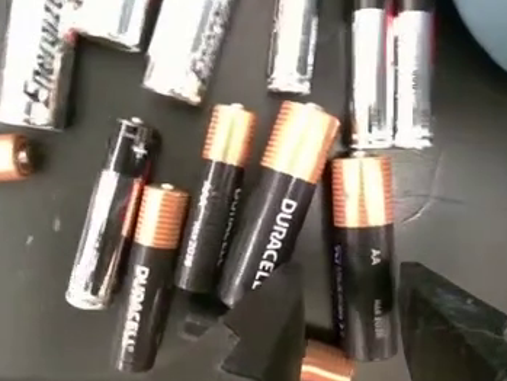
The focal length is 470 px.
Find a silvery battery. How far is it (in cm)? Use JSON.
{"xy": [37, 57], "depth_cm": 10.1}
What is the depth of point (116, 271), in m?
0.109
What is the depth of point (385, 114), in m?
0.114
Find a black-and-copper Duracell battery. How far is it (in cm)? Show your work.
Pixel: (304, 133)
Opposite edges: (248, 196), (304, 218)
Apparent span = √((304 − 248)² + (218 − 196)²) = 60 px
Actual span ≈ 1.3 cm
Distance from the camera = focal length × actual span ÷ apparent span = 470 × 1.3 ÷ 60 = 10.2 cm
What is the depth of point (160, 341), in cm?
11.3
